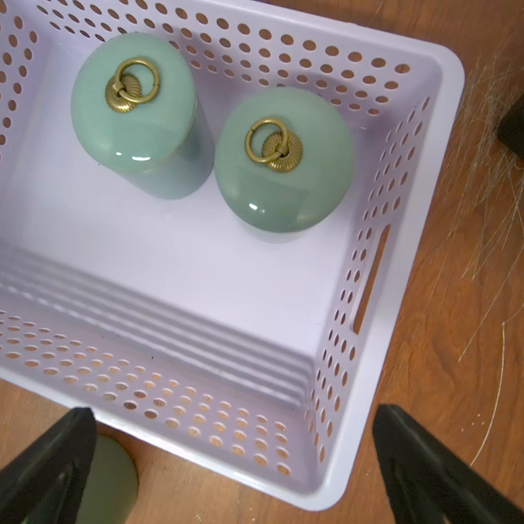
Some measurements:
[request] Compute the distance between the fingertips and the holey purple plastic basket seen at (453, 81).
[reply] 7.7in
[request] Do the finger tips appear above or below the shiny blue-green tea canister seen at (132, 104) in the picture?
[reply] Below
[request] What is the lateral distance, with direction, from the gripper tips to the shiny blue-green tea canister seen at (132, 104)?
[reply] 2.4in left
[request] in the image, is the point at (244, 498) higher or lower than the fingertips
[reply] Lower
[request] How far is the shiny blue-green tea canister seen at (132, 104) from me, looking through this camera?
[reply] 6.5in
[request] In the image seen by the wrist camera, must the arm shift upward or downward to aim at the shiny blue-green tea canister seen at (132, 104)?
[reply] Up
